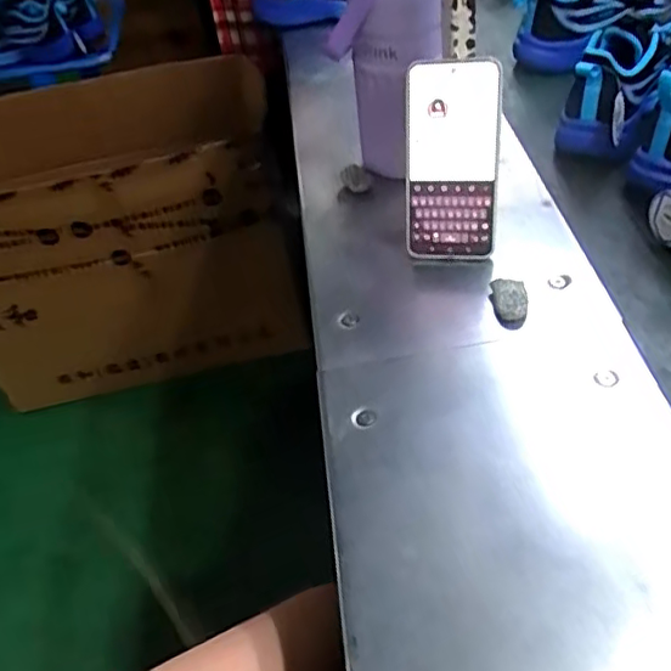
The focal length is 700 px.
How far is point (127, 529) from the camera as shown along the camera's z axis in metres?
1.605

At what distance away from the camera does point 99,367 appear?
4.961 ft

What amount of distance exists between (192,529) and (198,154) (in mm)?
869

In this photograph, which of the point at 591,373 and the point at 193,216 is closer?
the point at 591,373

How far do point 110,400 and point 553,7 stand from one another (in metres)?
1.195

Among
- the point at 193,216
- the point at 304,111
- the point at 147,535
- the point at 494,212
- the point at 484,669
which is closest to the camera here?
the point at 484,669

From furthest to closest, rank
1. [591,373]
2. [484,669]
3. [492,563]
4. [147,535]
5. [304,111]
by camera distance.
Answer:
[147,535]
[304,111]
[591,373]
[492,563]
[484,669]

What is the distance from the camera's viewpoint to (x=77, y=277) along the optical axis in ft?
4.378

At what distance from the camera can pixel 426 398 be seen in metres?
0.510

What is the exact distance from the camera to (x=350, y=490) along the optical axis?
0.466 metres

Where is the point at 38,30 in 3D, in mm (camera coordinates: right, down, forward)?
(-598, -613, 1411)

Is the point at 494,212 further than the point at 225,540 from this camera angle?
No

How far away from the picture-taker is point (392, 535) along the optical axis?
0.437 m

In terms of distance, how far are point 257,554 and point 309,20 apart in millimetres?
1130

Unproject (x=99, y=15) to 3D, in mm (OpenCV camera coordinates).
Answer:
(-495, -671, 1467)

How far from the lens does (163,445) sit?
1.562 metres

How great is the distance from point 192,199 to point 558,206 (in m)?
0.737

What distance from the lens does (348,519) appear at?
448mm

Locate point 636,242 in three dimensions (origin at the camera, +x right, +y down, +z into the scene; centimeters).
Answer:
(27.9, -8.6, 65.1)

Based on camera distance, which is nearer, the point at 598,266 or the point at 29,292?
the point at 598,266

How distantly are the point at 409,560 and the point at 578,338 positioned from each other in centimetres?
22.4

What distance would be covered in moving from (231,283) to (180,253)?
135 mm

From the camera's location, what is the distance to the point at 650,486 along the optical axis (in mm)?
444
